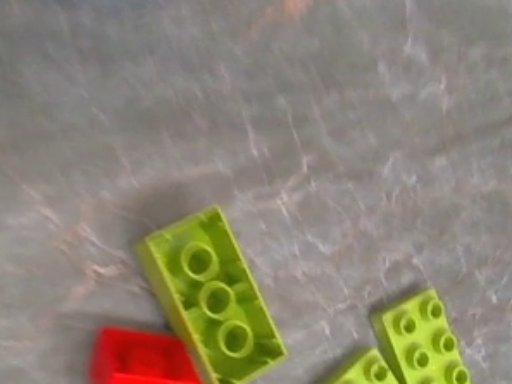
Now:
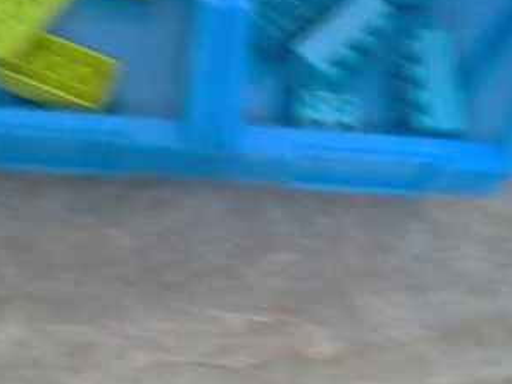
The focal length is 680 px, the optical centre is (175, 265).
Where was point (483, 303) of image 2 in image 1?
[189, 82]
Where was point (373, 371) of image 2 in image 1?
[38, 168]
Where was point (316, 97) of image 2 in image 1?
out of view
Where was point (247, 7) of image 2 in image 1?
out of view
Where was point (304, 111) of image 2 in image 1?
out of view
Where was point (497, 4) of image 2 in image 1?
out of view
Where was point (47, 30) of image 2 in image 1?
out of view
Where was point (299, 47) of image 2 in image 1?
out of view
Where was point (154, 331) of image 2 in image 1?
out of view
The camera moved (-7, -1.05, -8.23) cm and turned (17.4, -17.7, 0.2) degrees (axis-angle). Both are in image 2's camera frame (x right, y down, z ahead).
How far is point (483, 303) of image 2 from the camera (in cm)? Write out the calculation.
In image 1: (189, 82)
Lens distortion: small
Corrected for the turn = (189, 82) rotated by (-17.4, 17.7, -0.2) degrees = (404, 290)
Parallax in x = 404 − 483 = -79 px
Pixels from centre = 404 − 175 = 229 px
Depth = (focal length × move right − pixels from centre × move ahead) ÷ parallax = (680 × (-7) − 229 × (-8.23)) ÷ (-79) = (-4760 − (-1884.67)) ÷ (-79) = -2875.33 ÷ (-79) = 36.4 cm
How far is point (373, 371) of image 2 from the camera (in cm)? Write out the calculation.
In image 1: (38, 168)
Lens distortion: small
Corrected for the turn = (38, 168) rotated by (-17.4, 17.7, -0.2) degrees = (252, 378)
Parallax in x = 252 − 373 = -121 px
Pixels from centre = 252 − 175 = 77 px
Depth = (focal length × move right − pixels from centre × move ahead) ÷ parallax = (680 × (-7) − 77 × (-8.23)) ÷ (-121) = (-4760 − (-633.71)) ÷ (-121) = -4126.29 ÷ (-121) = 34.1 cm
